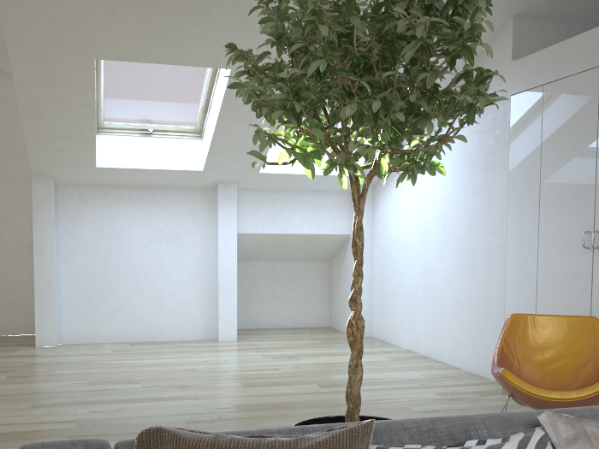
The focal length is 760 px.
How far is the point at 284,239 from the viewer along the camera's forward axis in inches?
343

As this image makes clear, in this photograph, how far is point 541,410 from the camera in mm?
2032

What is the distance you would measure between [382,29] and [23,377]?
4.93m

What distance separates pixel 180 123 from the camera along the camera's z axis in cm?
780

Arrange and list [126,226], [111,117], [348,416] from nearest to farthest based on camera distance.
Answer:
1. [348,416]
2. [111,117]
3. [126,226]

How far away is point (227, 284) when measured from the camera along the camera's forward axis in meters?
8.22

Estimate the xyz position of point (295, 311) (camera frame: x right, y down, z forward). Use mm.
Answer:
(-48, 1093, 9453)

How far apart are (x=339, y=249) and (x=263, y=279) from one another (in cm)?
100

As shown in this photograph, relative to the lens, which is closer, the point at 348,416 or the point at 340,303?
the point at 348,416

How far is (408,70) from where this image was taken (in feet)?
7.83

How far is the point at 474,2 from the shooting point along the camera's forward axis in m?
2.05

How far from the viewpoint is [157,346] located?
25.5 ft

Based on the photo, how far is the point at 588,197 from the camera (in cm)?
490

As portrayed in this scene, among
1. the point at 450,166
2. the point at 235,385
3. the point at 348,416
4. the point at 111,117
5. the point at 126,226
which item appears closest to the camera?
the point at 348,416

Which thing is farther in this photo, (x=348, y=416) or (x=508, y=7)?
(x=508, y=7)

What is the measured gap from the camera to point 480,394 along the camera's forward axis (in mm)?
5452

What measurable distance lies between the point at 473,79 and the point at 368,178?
1.36 feet

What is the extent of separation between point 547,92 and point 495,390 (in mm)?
2207

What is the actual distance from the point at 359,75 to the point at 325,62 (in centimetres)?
24

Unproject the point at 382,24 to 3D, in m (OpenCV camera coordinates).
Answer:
(0.25, -0.59, 2.30)

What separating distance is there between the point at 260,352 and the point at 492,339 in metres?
2.41

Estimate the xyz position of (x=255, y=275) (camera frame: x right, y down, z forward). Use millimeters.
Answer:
(-539, 633, 9330)
